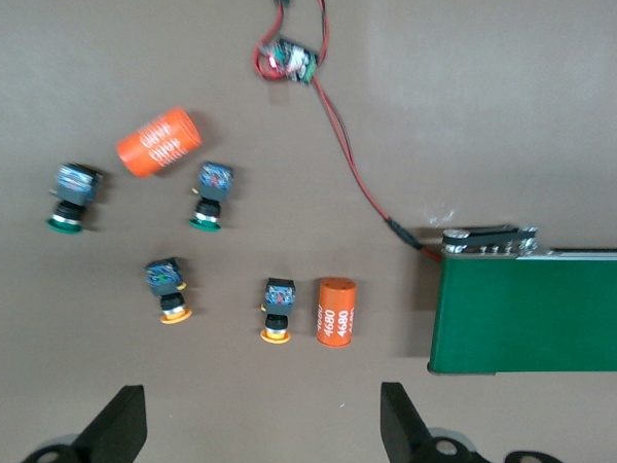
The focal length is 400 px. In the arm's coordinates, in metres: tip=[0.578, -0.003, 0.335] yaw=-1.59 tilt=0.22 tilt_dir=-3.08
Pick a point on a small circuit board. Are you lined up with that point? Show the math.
Small circuit board: at (290, 63)
Spot straight below the gripper: (277, 207)
Gap right in the picture: about 0.019 m
Gap up in the picture: about 0.164 m
Picture right, in the arm's axes = (cos(yaw), sin(yaw)) = (cos(-1.59), sin(-1.59)) = (-0.019, -1.000)
Picture up, in the arm's axes = (-sin(yaw), cos(yaw)) = (1.000, -0.019)
Move = gap right * picture right + gap up * picture up = 0.019 * (-0.019, -1.000) + 0.164 * (1.000, -0.019) = (0.164, -0.022) m
Goal = tip + move = (0.578, -0.003) + (0.164, -0.022) = (0.742, -0.025) m
Length of the move = sqrt(0.164^2 + (-0.022)^2) = 0.165 m
Lined up (within 0.02 m)? 0.165 >= 0.02, so no
